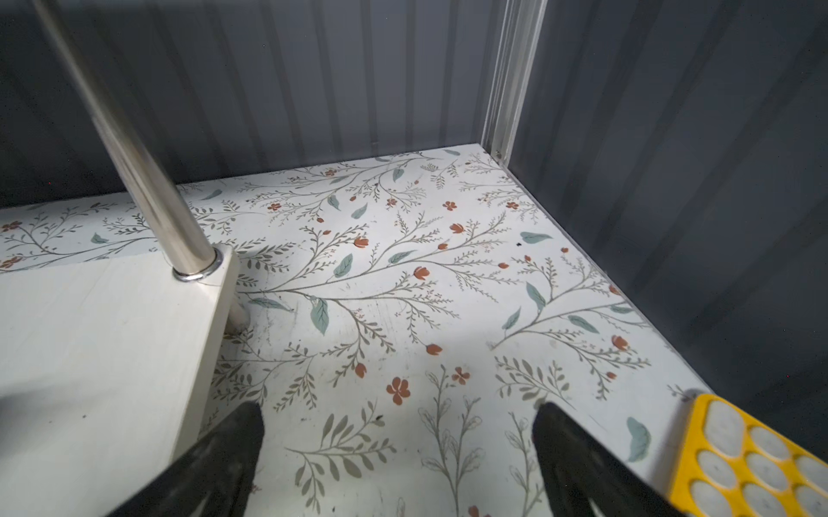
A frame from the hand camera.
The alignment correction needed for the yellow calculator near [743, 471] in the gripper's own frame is 0.19 meters right and 0.08 meters down.
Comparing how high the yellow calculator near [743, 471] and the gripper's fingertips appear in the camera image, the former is lower.
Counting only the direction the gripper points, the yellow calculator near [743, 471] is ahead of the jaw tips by 0.03 meters.
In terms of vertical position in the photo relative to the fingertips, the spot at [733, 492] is further down.
